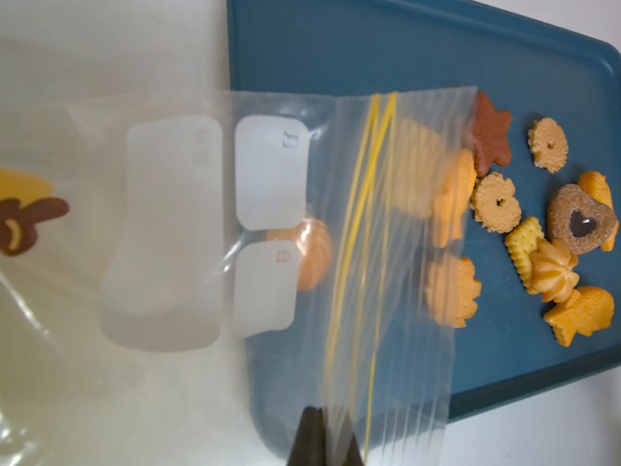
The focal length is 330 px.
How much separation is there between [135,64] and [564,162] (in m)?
0.305

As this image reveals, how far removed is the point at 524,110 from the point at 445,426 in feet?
0.760

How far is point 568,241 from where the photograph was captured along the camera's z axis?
0.228 metres

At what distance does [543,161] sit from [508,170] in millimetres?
32

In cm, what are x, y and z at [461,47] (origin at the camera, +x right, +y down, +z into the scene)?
(11.4, -13.0, 24.1)

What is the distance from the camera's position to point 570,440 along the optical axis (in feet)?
0.783

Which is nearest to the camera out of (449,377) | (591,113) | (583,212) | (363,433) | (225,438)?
(225,438)

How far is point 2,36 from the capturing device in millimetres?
152

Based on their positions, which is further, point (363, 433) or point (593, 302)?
point (593, 302)

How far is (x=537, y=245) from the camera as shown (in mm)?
228

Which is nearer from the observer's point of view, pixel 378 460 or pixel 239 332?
pixel 239 332

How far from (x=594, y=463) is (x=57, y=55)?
1.415ft

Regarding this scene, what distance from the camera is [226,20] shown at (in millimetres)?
187

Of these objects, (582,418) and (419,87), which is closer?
(419,87)

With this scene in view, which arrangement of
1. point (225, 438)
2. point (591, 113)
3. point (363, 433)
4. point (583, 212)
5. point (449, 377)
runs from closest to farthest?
point (225, 438)
point (363, 433)
point (449, 377)
point (583, 212)
point (591, 113)

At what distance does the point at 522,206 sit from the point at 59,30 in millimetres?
300

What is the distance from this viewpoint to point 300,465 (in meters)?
0.071

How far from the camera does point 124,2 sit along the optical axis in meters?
0.170

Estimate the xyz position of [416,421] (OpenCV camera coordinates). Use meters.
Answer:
(0.065, 0.108, 0.195)

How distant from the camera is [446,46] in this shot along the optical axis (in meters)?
0.236

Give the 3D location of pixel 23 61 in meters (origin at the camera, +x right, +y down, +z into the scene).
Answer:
(-0.129, -0.072, 0.154)

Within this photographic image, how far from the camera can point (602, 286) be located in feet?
0.871

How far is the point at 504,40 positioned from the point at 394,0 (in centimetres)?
10.5
